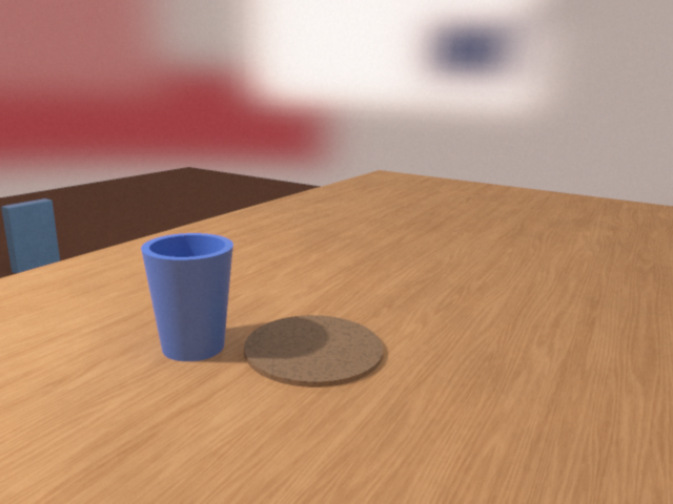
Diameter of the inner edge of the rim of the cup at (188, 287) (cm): 4.8 centimeters
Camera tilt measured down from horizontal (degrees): 18 degrees
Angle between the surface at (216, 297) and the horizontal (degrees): 84 degrees
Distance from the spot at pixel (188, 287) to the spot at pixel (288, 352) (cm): 8.1 centimeters
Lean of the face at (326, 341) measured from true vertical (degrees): 90 degrees
